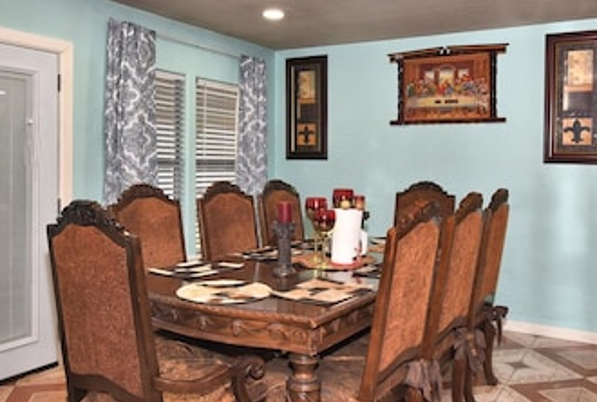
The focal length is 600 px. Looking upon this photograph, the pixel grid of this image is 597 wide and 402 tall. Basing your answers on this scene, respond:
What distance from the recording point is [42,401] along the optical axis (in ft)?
11.0

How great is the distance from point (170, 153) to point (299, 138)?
145 centimetres

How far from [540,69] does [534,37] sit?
256 millimetres

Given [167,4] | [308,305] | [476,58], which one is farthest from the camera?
[476,58]

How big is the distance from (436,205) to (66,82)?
8.41ft

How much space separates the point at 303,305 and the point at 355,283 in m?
0.45

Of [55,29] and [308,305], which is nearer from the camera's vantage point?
[308,305]

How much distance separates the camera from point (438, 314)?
2.43 meters

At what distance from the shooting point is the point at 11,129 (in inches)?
139

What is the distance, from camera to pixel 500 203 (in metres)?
3.12

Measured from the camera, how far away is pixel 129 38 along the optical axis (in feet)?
13.2

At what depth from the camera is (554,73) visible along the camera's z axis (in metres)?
4.46

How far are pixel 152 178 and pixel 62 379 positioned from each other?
139cm

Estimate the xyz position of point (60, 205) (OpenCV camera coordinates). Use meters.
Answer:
(-1.48, 0.02, 3.80)

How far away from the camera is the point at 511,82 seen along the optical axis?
15.3 feet

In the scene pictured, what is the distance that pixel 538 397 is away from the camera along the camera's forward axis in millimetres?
3427

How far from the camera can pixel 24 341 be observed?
3.72 metres

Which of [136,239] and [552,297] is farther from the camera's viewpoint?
[552,297]

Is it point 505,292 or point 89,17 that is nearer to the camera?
point 89,17

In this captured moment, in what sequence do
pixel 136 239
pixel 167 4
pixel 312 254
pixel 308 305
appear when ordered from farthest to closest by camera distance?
pixel 167 4, pixel 312 254, pixel 308 305, pixel 136 239

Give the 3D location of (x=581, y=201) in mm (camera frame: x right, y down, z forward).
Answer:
(2113, -1, 4478)

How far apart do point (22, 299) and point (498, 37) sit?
387cm

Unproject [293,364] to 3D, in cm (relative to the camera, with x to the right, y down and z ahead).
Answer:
(-1, 56, 213)
